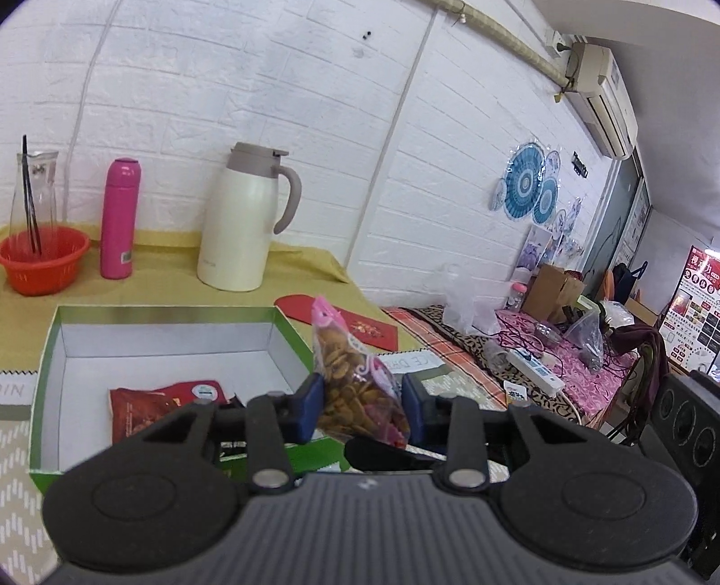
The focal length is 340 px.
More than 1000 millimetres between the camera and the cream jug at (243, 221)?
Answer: No
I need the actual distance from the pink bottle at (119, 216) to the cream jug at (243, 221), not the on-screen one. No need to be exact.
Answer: They're about 218 millimetres apart.
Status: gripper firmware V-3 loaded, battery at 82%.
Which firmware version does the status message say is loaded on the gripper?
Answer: The gripper has firmware V-3 loaded.
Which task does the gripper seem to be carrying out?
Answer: It seems to be moving a packet of brown snacks into or out of an open green-edged box.
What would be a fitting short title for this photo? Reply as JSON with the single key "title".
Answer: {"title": "A Cluttered Room with White Brick Walls"}
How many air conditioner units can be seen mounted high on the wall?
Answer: There is one air conditioner unit on the wall.
